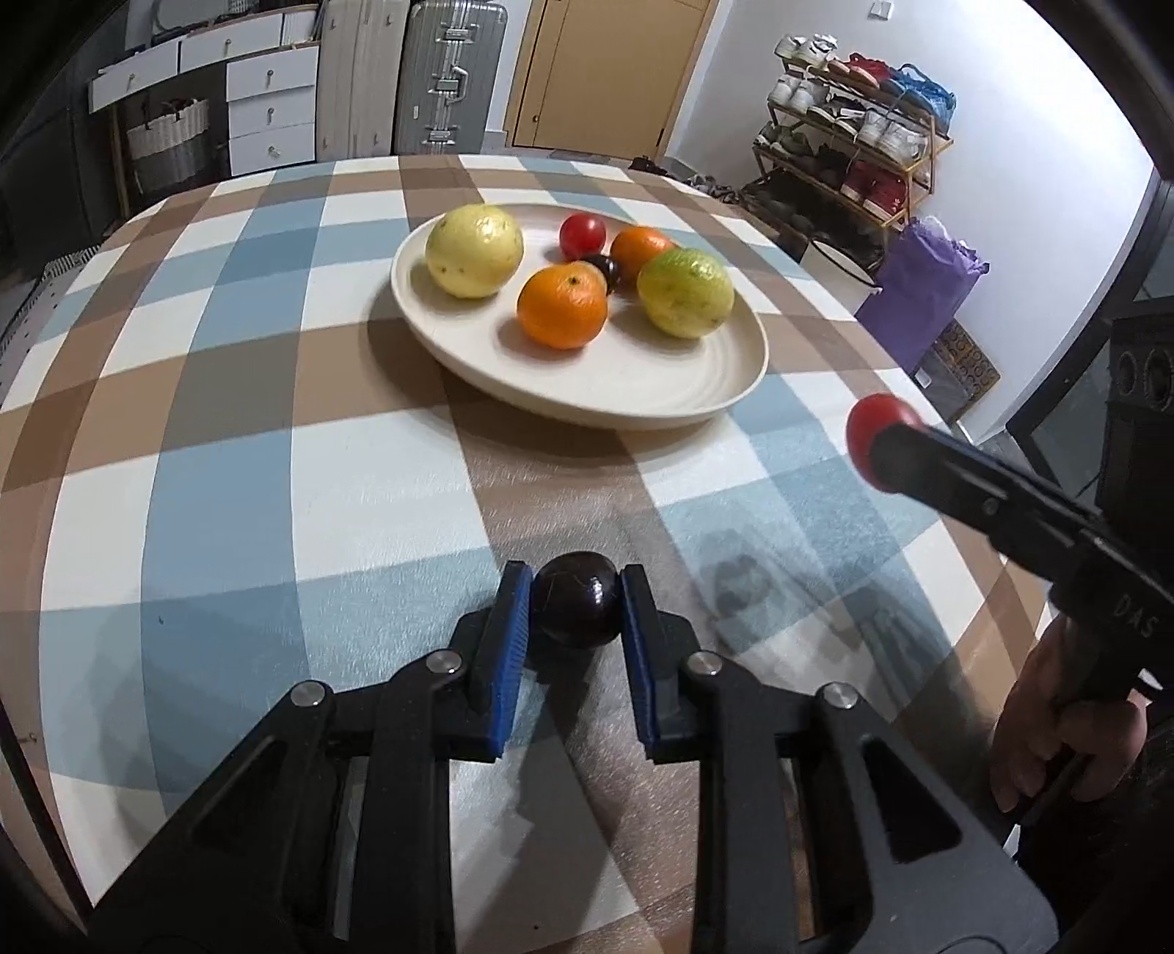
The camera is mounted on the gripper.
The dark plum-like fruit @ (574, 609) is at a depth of 10.9 cm.
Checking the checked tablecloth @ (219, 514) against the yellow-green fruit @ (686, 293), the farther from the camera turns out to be the yellow-green fruit.
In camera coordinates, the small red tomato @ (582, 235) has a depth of 23.6 cm.
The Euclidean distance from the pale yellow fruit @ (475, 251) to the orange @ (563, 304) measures 4.5 cm.
